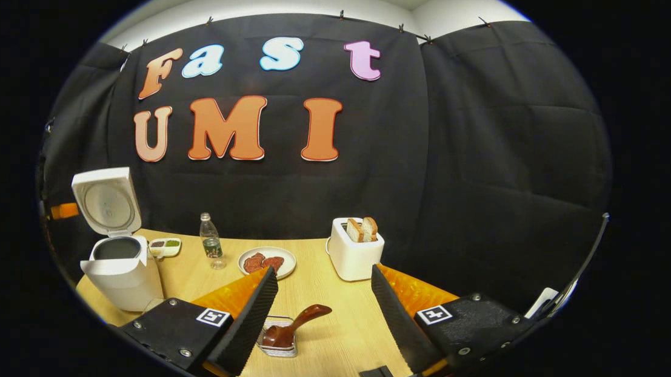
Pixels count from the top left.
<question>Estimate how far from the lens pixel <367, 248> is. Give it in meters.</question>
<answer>0.494 meters.</answer>
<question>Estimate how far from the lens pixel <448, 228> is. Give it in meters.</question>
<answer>0.758 meters.</answer>
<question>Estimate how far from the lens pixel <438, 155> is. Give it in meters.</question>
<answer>0.834 meters.</answer>
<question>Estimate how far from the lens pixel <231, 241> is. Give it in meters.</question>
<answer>0.730 meters.</answer>
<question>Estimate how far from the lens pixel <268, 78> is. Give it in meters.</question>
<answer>0.667 meters.</answer>
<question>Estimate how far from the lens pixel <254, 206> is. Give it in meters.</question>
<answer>0.806 meters.</answer>
